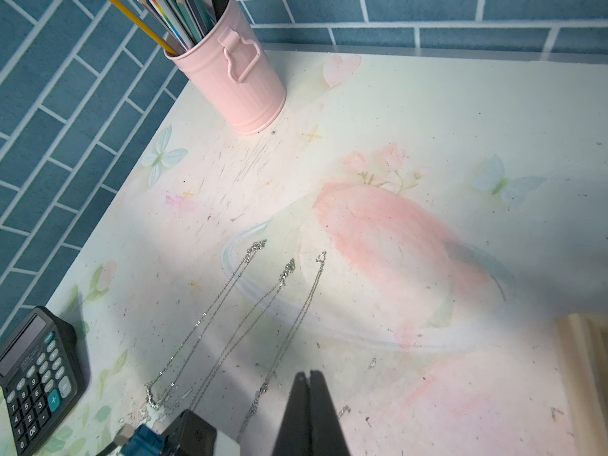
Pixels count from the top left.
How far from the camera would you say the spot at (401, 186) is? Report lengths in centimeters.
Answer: About 24.6 centimeters
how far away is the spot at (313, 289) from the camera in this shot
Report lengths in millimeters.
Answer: About 244 millimeters
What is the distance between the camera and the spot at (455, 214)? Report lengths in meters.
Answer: About 0.217 meters
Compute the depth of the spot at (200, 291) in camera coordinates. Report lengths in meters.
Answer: About 0.301 meters
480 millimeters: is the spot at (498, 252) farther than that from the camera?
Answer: No
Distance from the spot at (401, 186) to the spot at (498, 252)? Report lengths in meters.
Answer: About 0.093 meters
